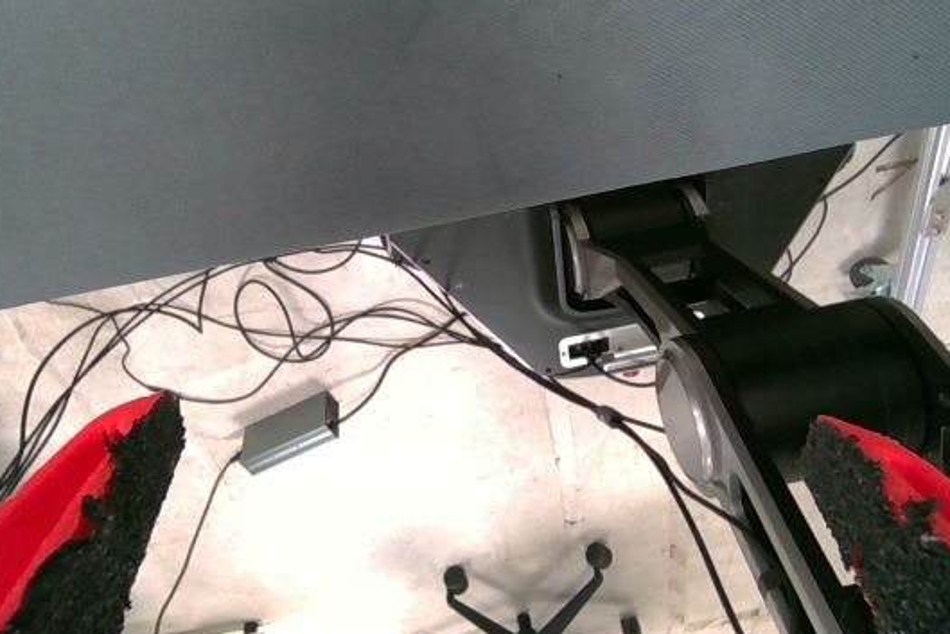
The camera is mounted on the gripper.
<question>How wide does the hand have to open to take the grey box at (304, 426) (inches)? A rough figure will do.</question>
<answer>4 in</answer>
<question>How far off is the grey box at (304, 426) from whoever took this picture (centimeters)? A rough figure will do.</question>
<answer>142 cm</answer>
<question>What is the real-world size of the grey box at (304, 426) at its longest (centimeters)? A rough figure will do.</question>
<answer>22 cm</answer>
